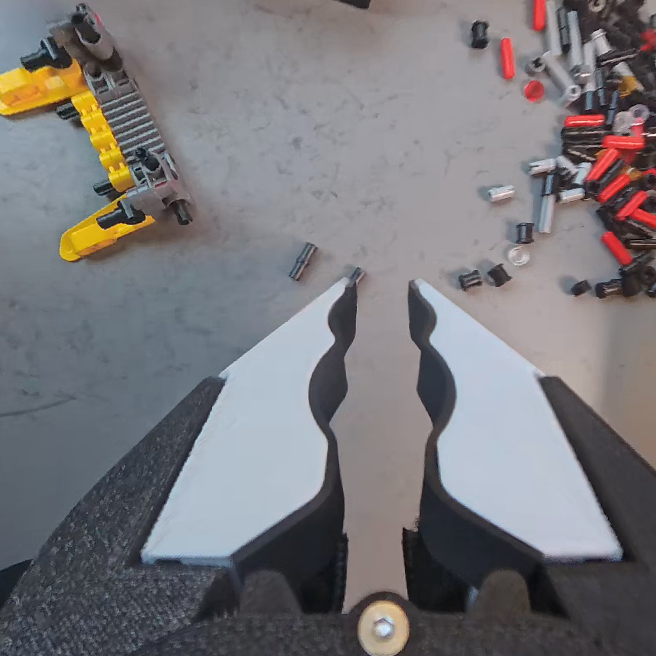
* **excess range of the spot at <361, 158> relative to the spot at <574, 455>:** 12 cm.
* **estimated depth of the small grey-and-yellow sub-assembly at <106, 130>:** 19 cm.
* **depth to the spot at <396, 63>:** 19 cm.
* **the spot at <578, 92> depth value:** 18 cm.
